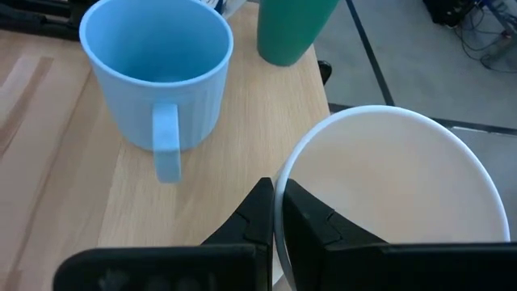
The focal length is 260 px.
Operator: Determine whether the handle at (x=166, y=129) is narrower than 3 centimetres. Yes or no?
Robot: Yes
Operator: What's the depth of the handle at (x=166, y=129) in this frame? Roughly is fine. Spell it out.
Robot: Fourteen centimetres
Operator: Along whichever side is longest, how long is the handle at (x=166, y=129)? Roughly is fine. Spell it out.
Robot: Five centimetres
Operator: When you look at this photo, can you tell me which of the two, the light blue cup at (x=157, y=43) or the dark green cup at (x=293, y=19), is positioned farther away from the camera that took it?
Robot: The dark green cup
